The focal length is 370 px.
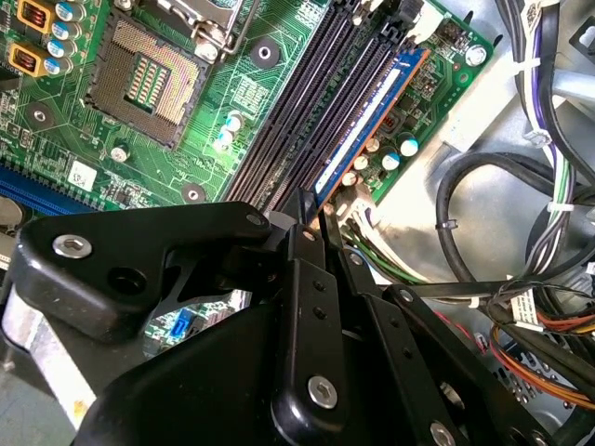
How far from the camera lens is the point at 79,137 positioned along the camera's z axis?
17.1 cm

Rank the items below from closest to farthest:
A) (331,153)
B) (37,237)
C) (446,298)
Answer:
(37,237) → (446,298) → (331,153)

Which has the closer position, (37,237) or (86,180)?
(37,237)

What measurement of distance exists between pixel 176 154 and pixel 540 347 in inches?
7.23

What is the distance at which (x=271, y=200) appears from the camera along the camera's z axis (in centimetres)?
18.1

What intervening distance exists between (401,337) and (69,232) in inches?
2.97

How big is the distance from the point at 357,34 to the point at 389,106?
34 millimetres

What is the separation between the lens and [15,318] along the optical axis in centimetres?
6.7

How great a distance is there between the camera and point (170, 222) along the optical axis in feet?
0.298

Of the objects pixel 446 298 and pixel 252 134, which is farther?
pixel 252 134

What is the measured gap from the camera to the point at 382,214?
7.83 inches

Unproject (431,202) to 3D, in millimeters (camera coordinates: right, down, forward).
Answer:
(72, -11, 195)

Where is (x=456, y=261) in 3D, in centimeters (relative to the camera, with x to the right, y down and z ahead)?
(7.7, 1.9, 17.7)

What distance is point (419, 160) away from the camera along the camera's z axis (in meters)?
0.183

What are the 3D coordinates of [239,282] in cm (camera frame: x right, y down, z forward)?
(-1.7, 1.8, 10.8)

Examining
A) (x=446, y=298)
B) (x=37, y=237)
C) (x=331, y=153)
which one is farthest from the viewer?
(x=331, y=153)

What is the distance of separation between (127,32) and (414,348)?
0.156 meters

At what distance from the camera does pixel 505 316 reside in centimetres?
16.0

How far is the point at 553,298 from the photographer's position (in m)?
0.174

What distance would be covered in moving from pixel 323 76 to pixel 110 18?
0.088 metres

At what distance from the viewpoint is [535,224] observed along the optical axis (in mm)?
175

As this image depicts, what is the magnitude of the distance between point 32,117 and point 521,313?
0.237 meters

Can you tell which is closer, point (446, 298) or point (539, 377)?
point (446, 298)
